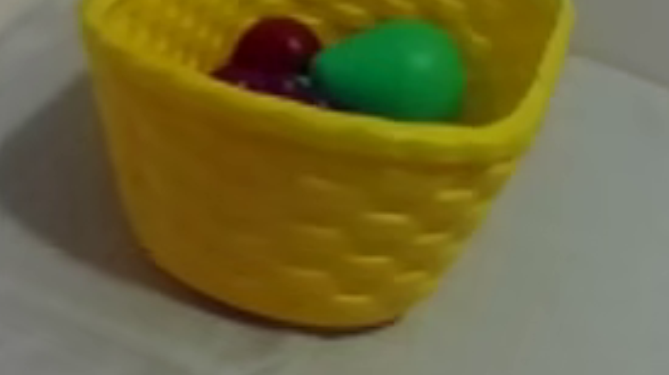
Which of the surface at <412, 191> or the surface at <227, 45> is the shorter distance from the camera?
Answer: surface at <412, 191>
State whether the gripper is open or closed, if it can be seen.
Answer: No gripper is visible in the photo, so that can't be told.
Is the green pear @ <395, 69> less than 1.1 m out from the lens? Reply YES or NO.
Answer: YES
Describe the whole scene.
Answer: A bright yellow basket with a molded weave pattern stands on a whitish surface, with a shadow falling to its left. Inside it are a smooth green pear-shaped object, a round dark red object and something shiny and purple. The image is somewhat blurry, and the basket's upper edge is partly cut off.
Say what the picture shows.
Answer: A yellow basket with a woven texture holds a green pear-shaped object and some dark red and purple items on a pale surface.
